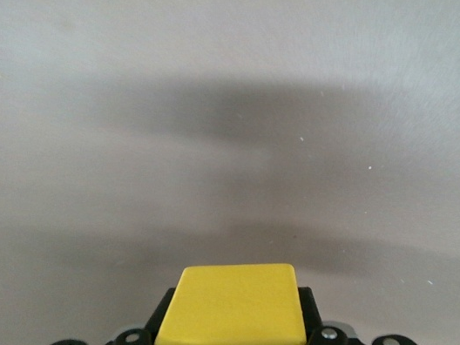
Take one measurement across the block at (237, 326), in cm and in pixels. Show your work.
Physical size: about 4.8 cm
Opposite edges: (161, 326), (303, 326)
Size in the image = 303 - 161 = 142 px
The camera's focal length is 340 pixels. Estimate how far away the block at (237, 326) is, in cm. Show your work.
Depth = focal length * physical size / size in the image = 340 * 4.8 / 142 = 11.5 cm
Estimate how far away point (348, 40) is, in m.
0.178
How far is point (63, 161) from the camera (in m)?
0.234
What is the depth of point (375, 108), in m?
0.184
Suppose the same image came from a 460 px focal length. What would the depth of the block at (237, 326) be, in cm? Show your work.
Depth = focal length * physical size / size in the image = 460 * 4.8 / 142 = 15.5 cm
